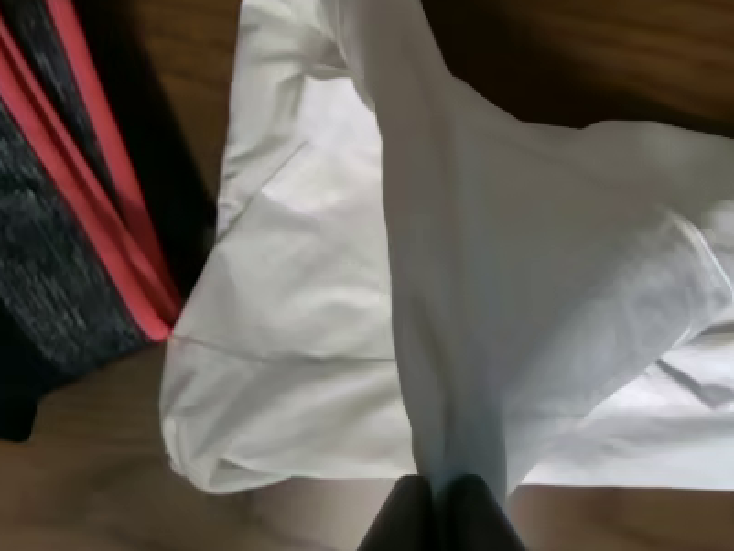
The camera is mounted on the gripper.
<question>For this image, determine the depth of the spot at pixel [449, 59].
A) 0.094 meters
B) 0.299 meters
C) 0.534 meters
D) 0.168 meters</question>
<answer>B)</answer>
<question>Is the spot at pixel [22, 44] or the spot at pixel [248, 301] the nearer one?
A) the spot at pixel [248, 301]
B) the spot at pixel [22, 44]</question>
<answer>B)</answer>
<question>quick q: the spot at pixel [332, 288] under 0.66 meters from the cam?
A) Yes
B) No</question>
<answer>A)</answer>
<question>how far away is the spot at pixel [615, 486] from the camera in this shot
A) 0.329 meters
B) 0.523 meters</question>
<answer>A)</answer>
